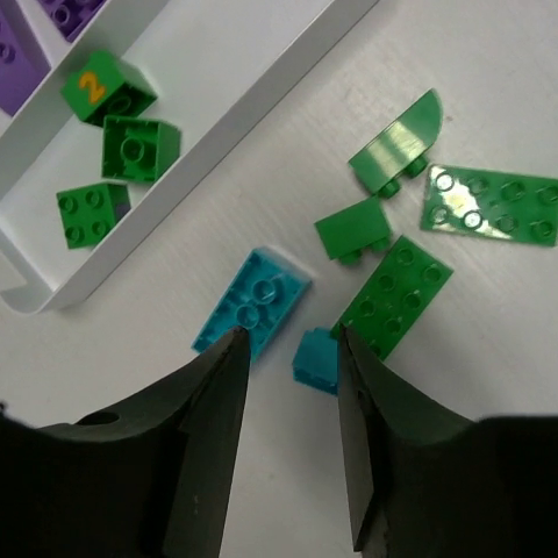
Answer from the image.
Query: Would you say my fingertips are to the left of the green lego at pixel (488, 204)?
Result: yes
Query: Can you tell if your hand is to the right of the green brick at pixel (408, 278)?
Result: no
